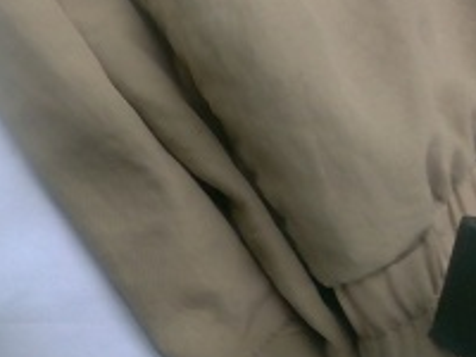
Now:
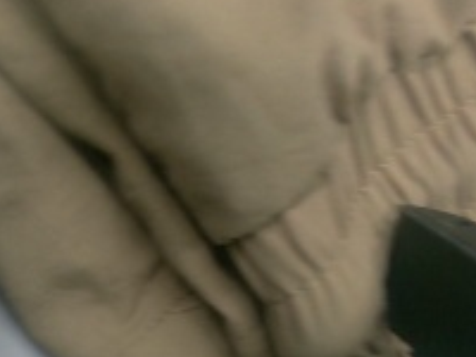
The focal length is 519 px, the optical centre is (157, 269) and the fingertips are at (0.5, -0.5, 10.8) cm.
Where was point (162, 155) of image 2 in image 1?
[288, 211]
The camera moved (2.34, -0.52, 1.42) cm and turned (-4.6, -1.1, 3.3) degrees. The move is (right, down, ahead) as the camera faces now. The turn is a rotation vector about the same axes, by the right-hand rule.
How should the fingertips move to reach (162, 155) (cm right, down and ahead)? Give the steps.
Same point in image 1: (288, 211)
Lens distortion: small
Corrected for the turn = (288, 211) rotated by (4.6, 1.1, -3.3) degrees = (296, 160)
Shift in x = 296 - 162 = 134 px
Pixels from centre = 296 - 157 = 139 px
Depth = (focal length * move right - pixels from centre * move ahead) / shift = (519 * 2.34 - 139 * 1.42) / 134 = (1214.46 - 197.38) / 134 = 1017.08 / 134 = 7.6 cm
Right of the camera = (x - centre x) * depth / focal length = (162 - 157) * 7.6 / 519 = 0.1 cm
Down from the camera = (y - centre y) * depth / focal length = (155 - 269) * 7.6 / 519 = -1.7 cm
From the fingertips = (right, down, depth) - fingertips = (0.1, -1.7, 7.6) - (0.5, -0.5, 10.8) = (-0.4, -1.2, -3.2) cm
Would closing now pinch that exact spot? no
